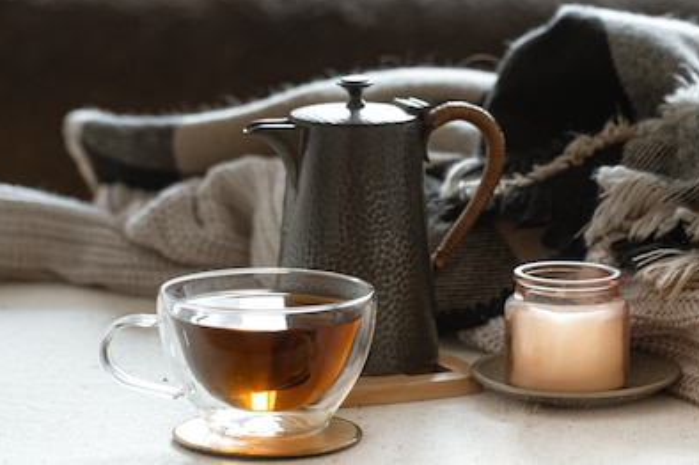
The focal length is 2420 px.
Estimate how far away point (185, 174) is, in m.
1.87
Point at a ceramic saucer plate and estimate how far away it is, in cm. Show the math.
Location: (632, 389)
Opposite edges: (479, 382), (678, 377)
Span in the image = sqrt((678 - 479)**2 + (382 - 377)**2) = 199 px
Physical span ~ 12.4 cm
Distance = focal length * physical span / span in the image = 2420 * 12.4 / 199 = 150.8 cm
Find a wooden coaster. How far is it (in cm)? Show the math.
Location: (268, 444)
Opposite edges: (176, 441), (361, 437)
Span in the image = sqrt((361 - 176)**2 + (441 - 437)**2) = 185 px
Physical span ~ 10.7 cm
Distance = focal length * physical span / span in the image = 2420 * 10.7 / 185 = 140.0 cm
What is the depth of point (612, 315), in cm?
147.8
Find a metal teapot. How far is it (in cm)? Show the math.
Location: (376, 206)
Opposite edges: (345, 78), (416, 370)
Span in the image = sqrt((416 - 345)**2 + (370 - 78)**2) = 301 px
Physical span ~ 18.6 cm
Distance = focal length * physical span / span in the image = 2420 * 18.6 / 301 = 149.5 cm
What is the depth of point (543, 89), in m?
1.67
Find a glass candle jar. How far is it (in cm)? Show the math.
Location: (566, 327)
Opposite edges: (557, 261), (575, 391)
Span in the image = sqrt((575 - 557)**2 + (391 - 261)**2) = 131 px
Physical span ~ 8.0 cm
Distance = focal length * physical span / span in the image = 2420 * 8.0 / 131 = 147.8 cm
